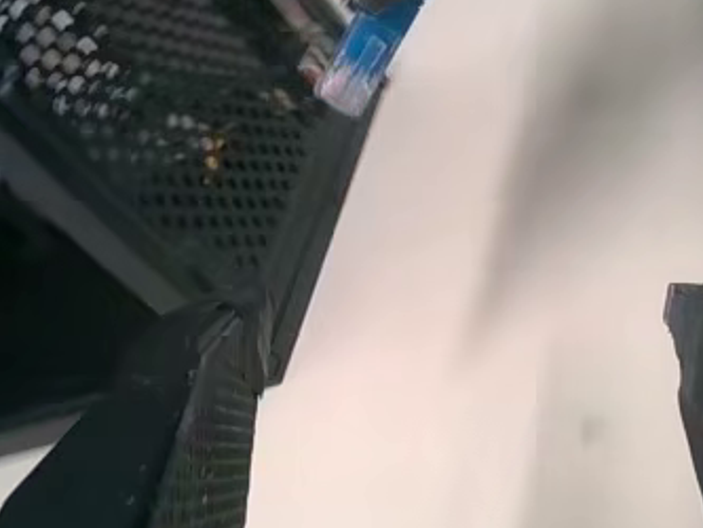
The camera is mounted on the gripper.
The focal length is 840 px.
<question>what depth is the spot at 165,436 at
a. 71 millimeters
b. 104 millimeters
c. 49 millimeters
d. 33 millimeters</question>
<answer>a</answer>
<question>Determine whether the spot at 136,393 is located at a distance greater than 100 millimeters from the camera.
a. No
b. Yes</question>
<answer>a</answer>
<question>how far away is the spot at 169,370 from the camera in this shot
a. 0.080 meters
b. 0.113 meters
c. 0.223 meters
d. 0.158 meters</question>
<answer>a</answer>
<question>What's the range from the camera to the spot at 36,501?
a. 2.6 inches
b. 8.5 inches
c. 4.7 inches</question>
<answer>a</answer>
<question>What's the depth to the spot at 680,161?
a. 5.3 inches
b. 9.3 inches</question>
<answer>b</answer>
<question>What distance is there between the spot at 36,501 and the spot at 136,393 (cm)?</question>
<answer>1.3 centimeters</answer>
